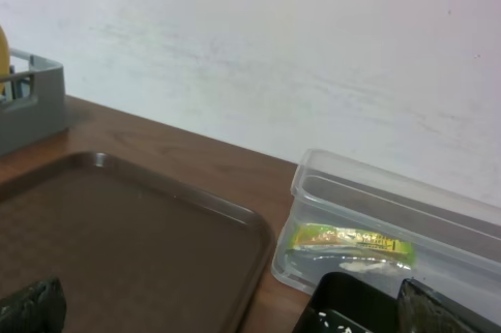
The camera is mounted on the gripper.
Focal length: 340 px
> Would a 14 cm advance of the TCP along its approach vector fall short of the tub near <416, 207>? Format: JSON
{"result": true}
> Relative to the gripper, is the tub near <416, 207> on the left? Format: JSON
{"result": false}
